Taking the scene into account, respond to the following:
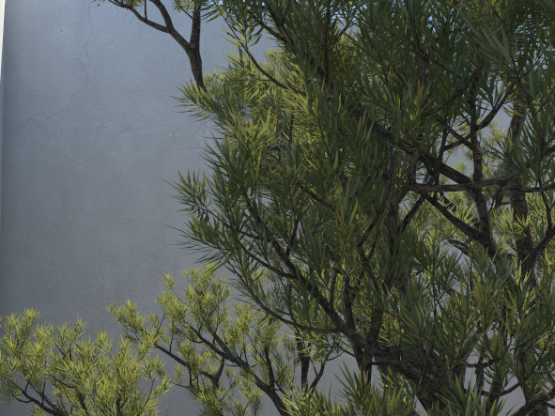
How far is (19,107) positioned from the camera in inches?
170

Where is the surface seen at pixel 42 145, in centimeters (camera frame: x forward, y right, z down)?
(433, -121, -32)

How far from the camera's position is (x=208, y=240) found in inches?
25.5

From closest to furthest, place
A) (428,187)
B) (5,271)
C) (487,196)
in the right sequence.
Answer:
(428,187)
(487,196)
(5,271)

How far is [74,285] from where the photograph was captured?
4296 millimetres

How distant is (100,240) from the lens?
4364 mm

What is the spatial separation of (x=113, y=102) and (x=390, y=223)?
3.97 m

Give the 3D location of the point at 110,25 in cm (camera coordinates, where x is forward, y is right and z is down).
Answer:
(451, -89, -96)

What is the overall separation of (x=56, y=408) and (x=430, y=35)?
50.2 inches

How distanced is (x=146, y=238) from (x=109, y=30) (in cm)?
112

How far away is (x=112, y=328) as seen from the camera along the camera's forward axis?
433 cm

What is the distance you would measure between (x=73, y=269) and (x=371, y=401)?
3.95 m

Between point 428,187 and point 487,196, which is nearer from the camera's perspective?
point 428,187

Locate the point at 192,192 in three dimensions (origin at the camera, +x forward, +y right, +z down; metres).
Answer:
(0.66, -0.07, -0.01)

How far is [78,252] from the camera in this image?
4.32 meters

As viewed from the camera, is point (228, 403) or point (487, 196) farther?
point (228, 403)

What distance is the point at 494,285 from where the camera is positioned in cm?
65

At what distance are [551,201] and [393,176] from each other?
0.14 meters

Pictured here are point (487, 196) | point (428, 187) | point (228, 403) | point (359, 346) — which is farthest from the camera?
point (228, 403)

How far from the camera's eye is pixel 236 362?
1.80 meters

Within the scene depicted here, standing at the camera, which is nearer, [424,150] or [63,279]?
[424,150]

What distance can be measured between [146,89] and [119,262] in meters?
0.94

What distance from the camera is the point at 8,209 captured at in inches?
167
